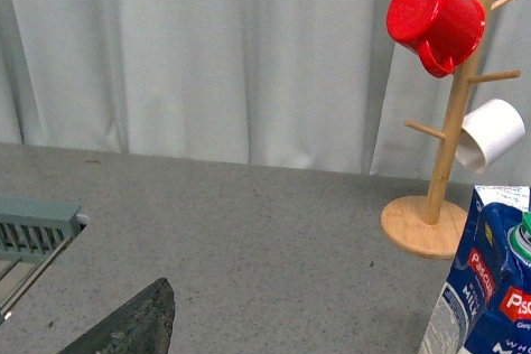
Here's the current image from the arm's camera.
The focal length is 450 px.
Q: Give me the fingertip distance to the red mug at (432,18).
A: Around 36.9 centimeters, I'd say.
